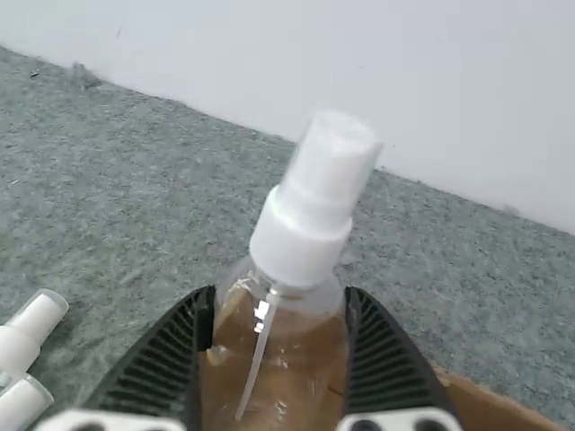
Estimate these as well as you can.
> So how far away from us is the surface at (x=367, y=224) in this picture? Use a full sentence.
Along the camera's viewing axis, the surface at (x=367, y=224) is 31.5 centimeters out.
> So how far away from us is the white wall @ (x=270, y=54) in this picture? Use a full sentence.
Along the camera's viewing axis, the white wall @ (x=270, y=54) is 35.3 centimeters out.
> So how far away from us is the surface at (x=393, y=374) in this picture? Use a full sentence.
Along the camera's viewing axis, the surface at (x=393, y=374) is 9.0 centimeters out.
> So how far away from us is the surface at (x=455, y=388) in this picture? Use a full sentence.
Along the camera's viewing axis, the surface at (x=455, y=388) is 16.5 centimeters out.
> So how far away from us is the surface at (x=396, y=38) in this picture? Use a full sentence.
Along the camera's viewing axis, the surface at (x=396, y=38) is 30.6 centimeters out.
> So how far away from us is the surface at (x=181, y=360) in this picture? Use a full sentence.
Along the camera's viewing axis, the surface at (x=181, y=360) is 9.3 centimeters out.
